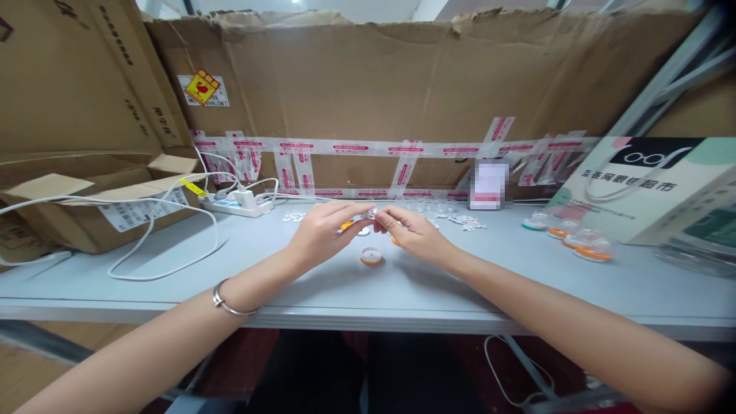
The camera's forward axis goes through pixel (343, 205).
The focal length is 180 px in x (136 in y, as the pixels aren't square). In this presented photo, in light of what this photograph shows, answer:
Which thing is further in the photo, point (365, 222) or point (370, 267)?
point (370, 267)

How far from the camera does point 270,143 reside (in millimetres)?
452

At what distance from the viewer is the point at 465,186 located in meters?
0.522

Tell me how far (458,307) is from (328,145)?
0.453 m

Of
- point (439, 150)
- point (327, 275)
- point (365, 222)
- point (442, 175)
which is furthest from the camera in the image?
point (442, 175)

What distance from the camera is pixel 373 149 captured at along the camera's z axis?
441 millimetres

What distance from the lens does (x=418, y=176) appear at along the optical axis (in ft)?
1.643

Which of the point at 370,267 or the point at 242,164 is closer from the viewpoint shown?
the point at 370,267

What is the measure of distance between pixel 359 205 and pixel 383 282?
0.141 meters

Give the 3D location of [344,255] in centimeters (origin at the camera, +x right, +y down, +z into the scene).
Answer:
(0.2, 10.9, 29.6)

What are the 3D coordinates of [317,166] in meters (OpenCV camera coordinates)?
(-0.072, -0.139, 0.486)

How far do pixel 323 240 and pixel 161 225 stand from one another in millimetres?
421

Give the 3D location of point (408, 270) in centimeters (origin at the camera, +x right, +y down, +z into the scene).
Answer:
(9.4, 12.7, 26.6)

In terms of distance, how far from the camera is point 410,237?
0.668 feet

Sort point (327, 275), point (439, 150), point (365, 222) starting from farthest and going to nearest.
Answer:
1. point (439, 150)
2. point (327, 275)
3. point (365, 222)

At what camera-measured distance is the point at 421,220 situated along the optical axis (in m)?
0.209

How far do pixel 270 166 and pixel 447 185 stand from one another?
0.507 m

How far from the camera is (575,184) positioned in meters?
0.425

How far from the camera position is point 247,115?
41.2cm

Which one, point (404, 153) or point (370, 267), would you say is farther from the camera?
point (404, 153)

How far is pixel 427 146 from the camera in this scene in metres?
0.434

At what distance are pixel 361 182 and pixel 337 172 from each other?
0.079 meters

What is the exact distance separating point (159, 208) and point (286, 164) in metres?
0.297
